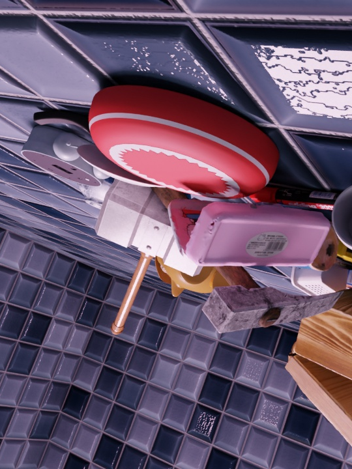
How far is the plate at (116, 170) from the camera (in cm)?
77.1
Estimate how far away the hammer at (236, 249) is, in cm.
79.8
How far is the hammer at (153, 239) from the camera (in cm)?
94.1
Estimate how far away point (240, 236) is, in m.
0.685
